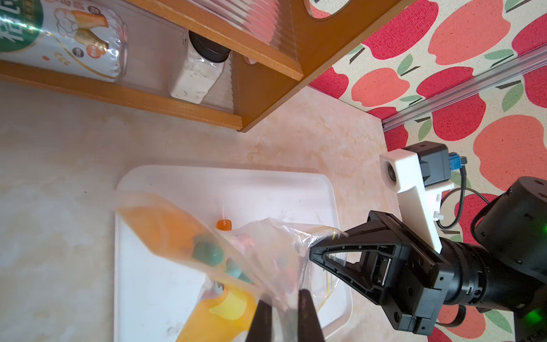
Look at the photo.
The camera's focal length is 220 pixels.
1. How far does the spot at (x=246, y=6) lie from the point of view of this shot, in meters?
0.22 meters
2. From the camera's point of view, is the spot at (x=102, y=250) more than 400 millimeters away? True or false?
False
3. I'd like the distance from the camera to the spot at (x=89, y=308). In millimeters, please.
211 millimeters
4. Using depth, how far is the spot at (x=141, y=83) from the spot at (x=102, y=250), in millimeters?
192 millimeters
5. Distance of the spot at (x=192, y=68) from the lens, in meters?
0.24 meters
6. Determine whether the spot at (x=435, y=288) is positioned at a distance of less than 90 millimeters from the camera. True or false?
False
